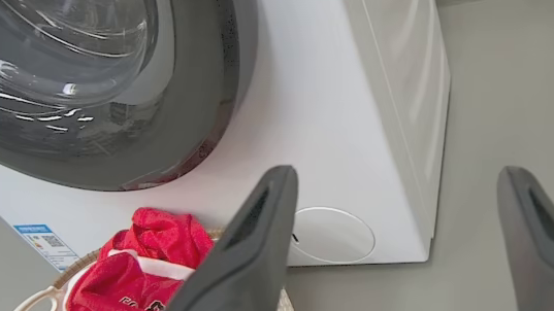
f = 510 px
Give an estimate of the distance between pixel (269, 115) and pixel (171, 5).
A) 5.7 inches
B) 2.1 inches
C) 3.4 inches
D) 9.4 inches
A) 5.7 inches
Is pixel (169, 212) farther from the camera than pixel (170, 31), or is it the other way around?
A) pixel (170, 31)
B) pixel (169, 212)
B) pixel (169, 212)
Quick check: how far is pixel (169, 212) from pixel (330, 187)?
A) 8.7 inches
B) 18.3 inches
A) 8.7 inches
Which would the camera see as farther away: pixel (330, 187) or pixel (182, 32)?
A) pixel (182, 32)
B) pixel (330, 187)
B) pixel (330, 187)
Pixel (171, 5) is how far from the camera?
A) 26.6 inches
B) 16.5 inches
B) 16.5 inches
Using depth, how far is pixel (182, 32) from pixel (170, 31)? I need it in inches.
0.6 inches
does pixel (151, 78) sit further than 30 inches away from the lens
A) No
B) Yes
A) No
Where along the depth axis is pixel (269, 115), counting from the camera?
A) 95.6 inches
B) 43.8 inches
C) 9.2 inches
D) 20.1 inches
D) 20.1 inches
